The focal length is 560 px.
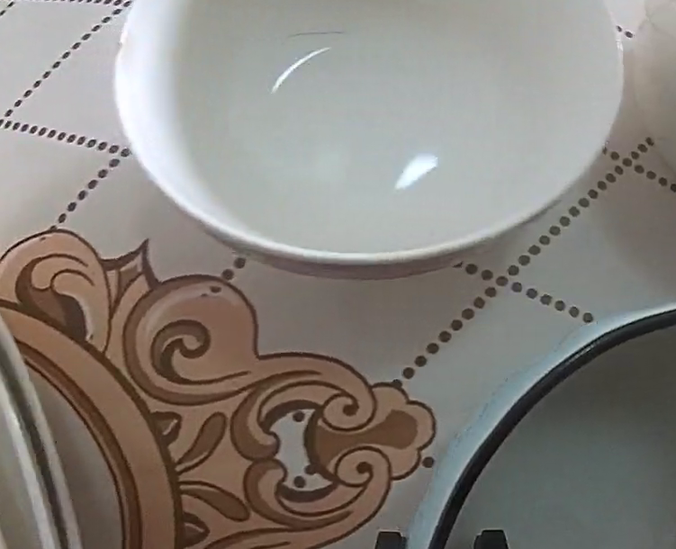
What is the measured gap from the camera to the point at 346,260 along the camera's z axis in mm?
101

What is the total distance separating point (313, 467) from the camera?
148 mm

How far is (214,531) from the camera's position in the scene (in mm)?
145

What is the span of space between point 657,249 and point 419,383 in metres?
0.090

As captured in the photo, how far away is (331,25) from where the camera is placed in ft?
0.583

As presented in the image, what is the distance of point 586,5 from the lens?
4.62 inches

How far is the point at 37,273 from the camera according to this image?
163 mm

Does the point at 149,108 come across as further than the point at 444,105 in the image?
No

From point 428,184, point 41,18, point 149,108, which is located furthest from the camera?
point 41,18

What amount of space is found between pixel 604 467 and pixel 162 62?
0.146 metres

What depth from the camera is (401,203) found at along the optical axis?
163 millimetres

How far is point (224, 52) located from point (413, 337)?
10.6 centimetres

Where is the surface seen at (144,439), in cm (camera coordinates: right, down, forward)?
(-5.9, 4.5, 15.1)

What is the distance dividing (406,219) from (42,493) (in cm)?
12.2

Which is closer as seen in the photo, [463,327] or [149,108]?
[149,108]

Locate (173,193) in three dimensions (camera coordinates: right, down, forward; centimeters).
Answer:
(-3.2, -1.7, 10.5)

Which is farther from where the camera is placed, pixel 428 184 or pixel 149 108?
pixel 428 184

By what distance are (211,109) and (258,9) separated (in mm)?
35

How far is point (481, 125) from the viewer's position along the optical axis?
167 mm

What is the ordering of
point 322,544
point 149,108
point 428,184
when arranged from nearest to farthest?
point 149,108 → point 322,544 → point 428,184

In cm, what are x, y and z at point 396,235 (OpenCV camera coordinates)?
(1.7, -1.2, 16.1)

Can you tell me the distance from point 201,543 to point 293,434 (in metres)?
0.044

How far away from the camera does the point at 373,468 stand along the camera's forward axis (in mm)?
147
